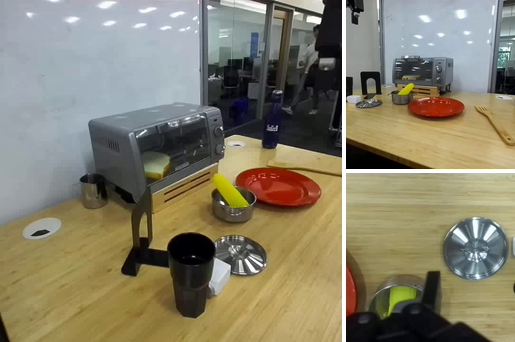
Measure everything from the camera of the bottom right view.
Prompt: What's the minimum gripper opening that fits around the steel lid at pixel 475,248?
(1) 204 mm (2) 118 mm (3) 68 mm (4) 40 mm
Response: 2

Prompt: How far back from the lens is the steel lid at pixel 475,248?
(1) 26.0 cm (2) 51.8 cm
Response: 2

